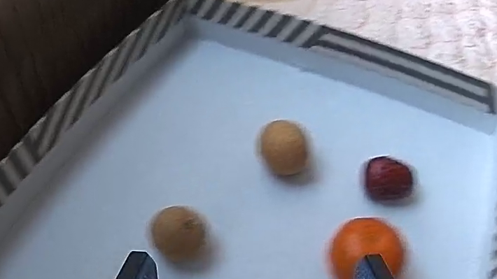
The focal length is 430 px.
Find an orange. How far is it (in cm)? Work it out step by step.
Position in the image: (358, 239)
Edge pixels: (330, 261), (402, 238)
Apparent size = √((402 − 330)² + (261 − 238)²) = 76 px
Physical size ≈ 3.1 cm
Distance = focal length × physical size / apparent size = 430 × 3.1 / 76 = 17.5 cm
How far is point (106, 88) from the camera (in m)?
0.234
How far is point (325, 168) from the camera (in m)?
0.224
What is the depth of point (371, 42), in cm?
24.2
